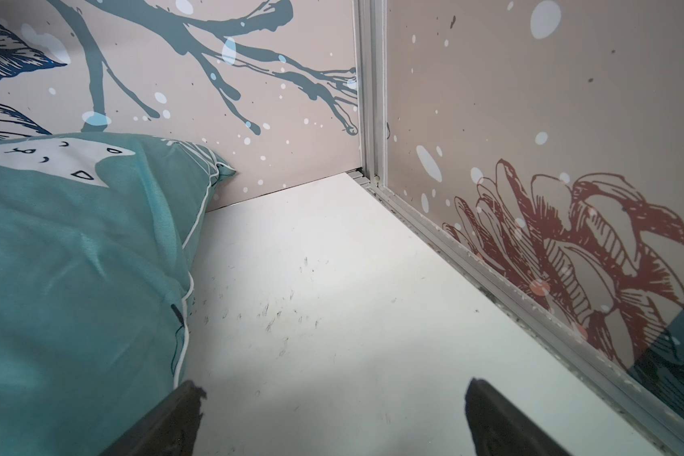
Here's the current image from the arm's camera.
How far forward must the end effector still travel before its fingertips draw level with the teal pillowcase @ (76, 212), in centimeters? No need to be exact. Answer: 9 cm.
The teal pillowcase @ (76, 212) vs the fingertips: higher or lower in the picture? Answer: Higher.
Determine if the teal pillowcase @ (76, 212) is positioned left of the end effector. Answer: Yes.
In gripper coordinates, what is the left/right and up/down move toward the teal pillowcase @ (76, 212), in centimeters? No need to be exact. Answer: 16 cm left and 3 cm up.
